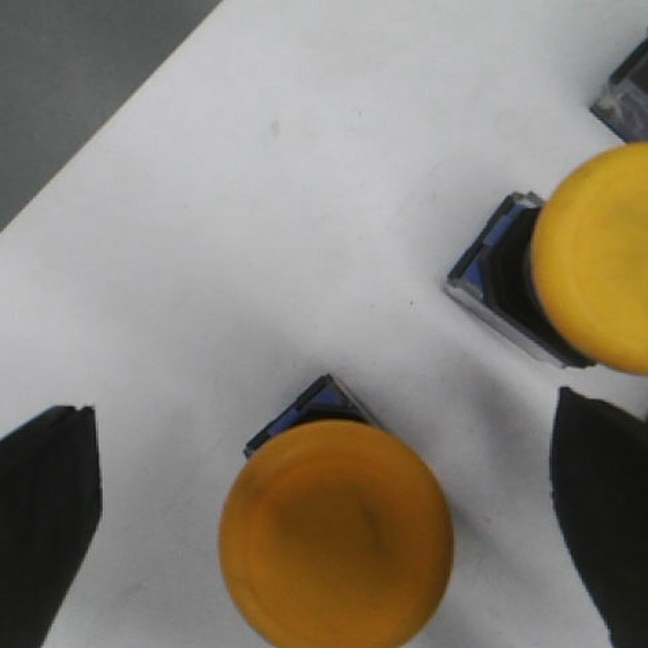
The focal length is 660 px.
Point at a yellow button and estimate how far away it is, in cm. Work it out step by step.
Location: (336, 520)
Opposite edges: (220, 534), (451, 534)
Size in pixels = 451 - 220 = 231 px
Real size ~ 3.7 cm
Depth = focal length * real size / size in pixels = 660 * 3.7 / 231 = 10.6 cm
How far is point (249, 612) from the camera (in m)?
0.105
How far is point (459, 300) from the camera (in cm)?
17.9
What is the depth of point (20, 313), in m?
0.183
